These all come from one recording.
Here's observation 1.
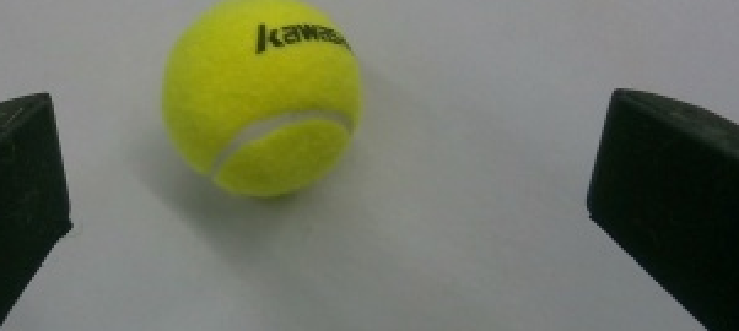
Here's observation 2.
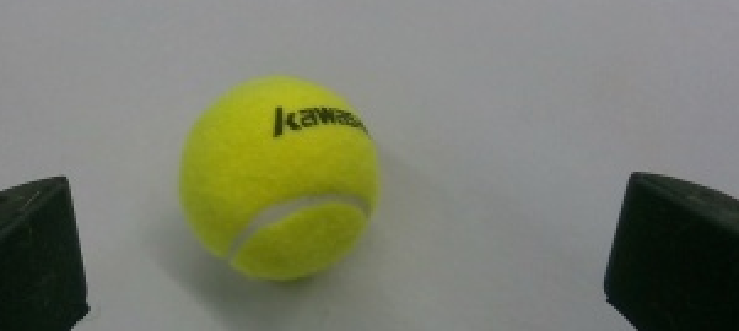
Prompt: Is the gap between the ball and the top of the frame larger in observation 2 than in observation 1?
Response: yes

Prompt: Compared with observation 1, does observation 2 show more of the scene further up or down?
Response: up

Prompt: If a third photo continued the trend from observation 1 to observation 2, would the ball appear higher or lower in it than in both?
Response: lower

